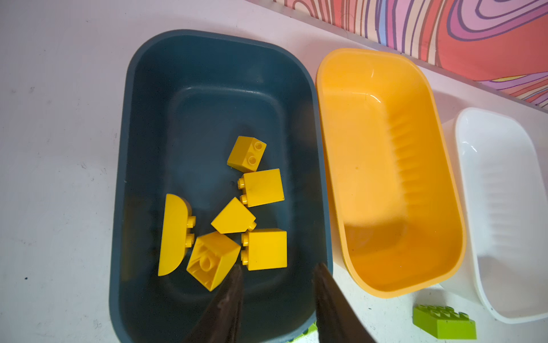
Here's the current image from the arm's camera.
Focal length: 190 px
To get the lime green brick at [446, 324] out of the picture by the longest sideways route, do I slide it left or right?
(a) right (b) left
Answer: b
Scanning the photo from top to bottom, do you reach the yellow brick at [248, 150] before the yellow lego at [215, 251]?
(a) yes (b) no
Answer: a
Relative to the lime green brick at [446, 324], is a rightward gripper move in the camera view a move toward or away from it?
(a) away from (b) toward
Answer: b
